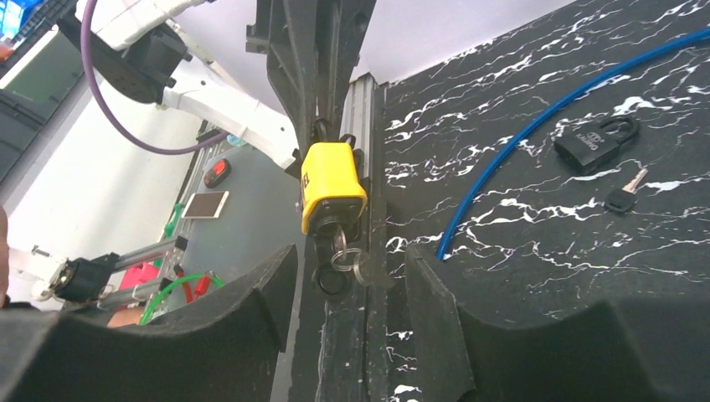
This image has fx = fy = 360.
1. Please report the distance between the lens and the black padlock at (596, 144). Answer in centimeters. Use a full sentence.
Along the camera's viewing axis, the black padlock at (596, 144) is 43.2 centimeters out.
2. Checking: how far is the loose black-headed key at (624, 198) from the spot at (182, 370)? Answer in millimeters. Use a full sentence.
As the crow flies, the loose black-headed key at (624, 198) to the spot at (182, 370) is 482 millimeters.
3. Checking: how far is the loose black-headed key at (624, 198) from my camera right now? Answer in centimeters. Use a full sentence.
The loose black-headed key at (624, 198) is at a depth of 40.4 centimeters.
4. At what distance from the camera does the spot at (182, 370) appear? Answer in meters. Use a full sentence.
The spot at (182, 370) appears at a camera distance of 0.051 meters.
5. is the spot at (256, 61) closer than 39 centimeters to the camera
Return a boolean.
False
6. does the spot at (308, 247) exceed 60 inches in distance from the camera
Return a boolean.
False
